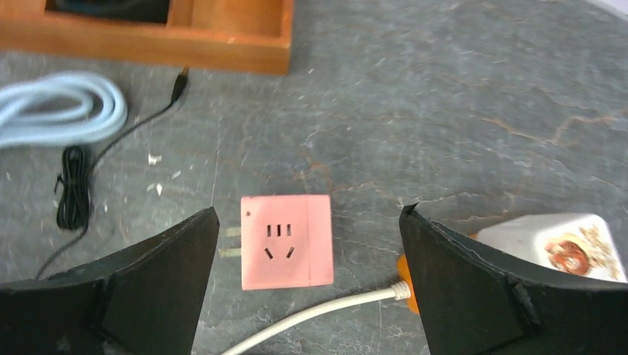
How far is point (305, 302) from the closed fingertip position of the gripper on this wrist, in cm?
13.6

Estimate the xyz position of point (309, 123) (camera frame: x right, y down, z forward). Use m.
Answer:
(-0.002, -0.049, 0.282)

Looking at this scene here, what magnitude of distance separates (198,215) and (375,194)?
181mm

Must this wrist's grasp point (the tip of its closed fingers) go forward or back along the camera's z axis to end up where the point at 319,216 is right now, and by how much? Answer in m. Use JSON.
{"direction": "forward", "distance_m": 0.061}

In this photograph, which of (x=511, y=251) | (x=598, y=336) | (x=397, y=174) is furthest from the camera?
(x=397, y=174)

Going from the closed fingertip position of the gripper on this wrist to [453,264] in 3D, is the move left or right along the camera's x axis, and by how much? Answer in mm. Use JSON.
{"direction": "right", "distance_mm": 43}

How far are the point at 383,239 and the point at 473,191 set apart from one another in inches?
3.80

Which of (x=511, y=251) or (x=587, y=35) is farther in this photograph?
(x=587, y=35)

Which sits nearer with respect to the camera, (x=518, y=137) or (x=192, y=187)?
(x=192, y=187)

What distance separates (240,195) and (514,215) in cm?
24.8

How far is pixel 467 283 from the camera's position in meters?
0.09

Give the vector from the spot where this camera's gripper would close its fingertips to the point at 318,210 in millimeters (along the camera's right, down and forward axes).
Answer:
(5, 4, 61)

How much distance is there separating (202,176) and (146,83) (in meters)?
0.09

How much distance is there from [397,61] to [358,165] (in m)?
0.11

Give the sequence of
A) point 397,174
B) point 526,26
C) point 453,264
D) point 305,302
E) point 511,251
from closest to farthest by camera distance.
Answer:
point 453,264, point 511,251, point 305,302, point 397,174, point 526,26

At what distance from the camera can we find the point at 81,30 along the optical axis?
0.23m

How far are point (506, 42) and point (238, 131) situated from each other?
282mm

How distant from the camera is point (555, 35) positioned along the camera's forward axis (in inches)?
13.04

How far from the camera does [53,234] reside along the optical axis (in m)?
0.24

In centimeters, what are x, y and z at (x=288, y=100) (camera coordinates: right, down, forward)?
(-2.1, -6.9, 28.3)

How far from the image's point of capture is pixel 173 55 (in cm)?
25.6

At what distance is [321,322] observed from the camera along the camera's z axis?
0.26 meters

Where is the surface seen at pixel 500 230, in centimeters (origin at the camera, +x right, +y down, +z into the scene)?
(13.4, 3.7, 22.6)

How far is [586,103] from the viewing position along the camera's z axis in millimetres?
323

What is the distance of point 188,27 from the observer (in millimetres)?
268

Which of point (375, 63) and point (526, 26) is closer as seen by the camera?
point (375, 63)

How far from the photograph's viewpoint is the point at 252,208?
0.674ft
